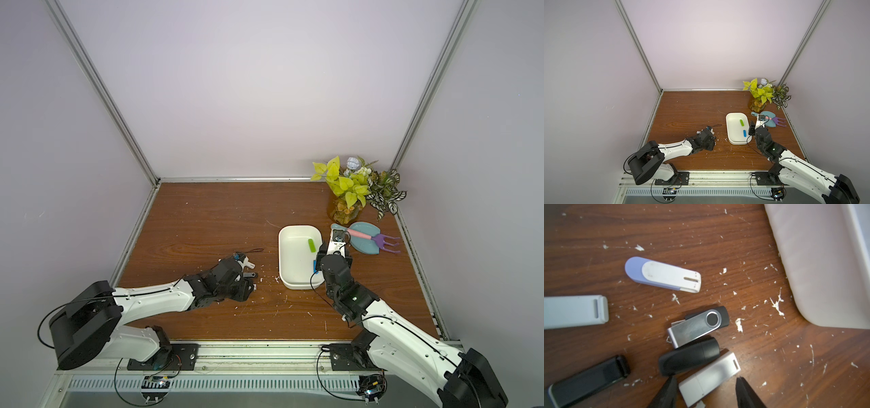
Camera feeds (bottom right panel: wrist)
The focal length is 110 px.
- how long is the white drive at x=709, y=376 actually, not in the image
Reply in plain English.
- Based on the photo, the length of the white drive at x=709, y=376 is estimated at 55 mm.
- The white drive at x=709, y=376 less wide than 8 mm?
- No.
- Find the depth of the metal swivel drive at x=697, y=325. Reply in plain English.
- The metal swivel drive at x=697, y=325 has a depth from the camera of 96 mm.
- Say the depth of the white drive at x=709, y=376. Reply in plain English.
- The white drive at x=709, y=376 sits 100 mm from the camera.
